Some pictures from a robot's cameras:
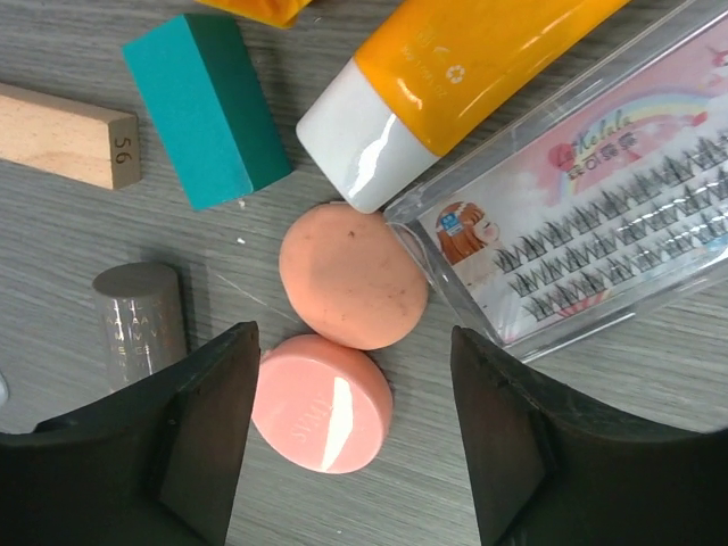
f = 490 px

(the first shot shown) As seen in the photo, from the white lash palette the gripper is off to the left.
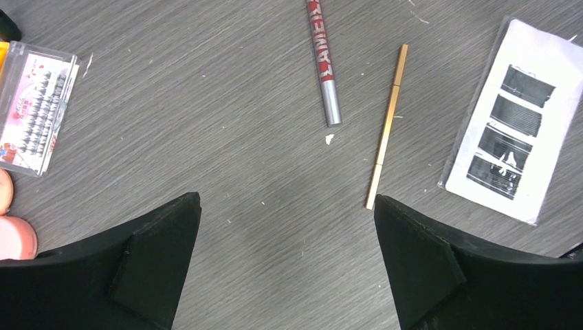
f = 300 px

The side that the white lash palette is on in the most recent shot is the left.
